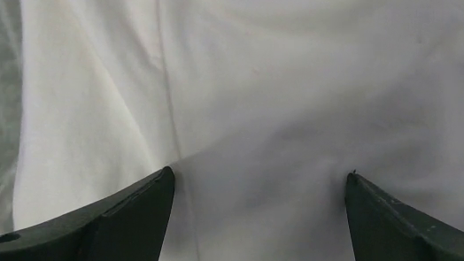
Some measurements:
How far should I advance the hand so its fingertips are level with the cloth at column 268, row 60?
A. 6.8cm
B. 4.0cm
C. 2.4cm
B

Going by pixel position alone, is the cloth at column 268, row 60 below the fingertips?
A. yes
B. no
B

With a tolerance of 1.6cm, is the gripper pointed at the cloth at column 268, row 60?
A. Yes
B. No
B

